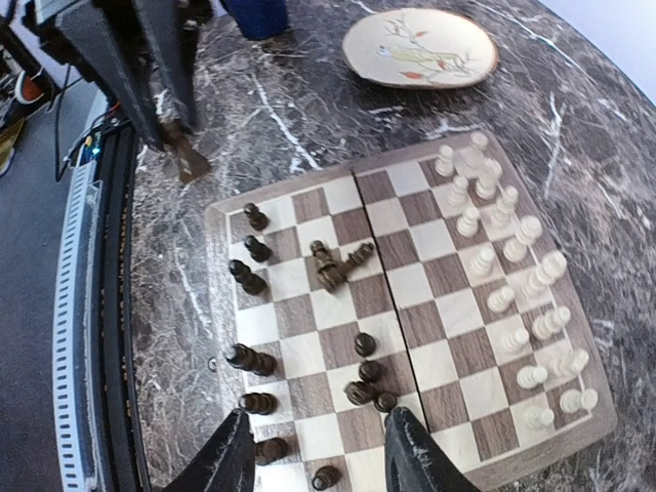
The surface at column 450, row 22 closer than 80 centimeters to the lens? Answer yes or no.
yes
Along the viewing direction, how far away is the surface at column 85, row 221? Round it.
39 centimeters
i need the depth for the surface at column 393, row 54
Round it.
40 centimeters
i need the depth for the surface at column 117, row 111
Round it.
48 centimeters
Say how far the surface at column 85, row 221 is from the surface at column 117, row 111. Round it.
21 centimeters
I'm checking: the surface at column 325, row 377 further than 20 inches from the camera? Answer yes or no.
no
